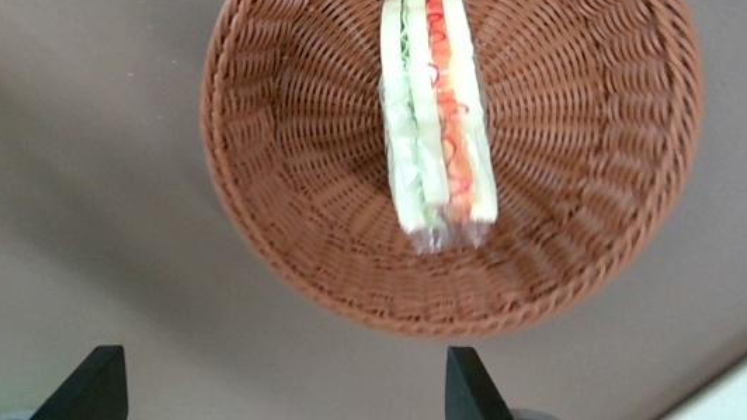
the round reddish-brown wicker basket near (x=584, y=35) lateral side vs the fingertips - Right.
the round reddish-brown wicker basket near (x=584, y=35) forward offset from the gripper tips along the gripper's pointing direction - 19.3 cm.
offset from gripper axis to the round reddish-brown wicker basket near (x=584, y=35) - Right 17.1 cm, then up 11.1 cm.
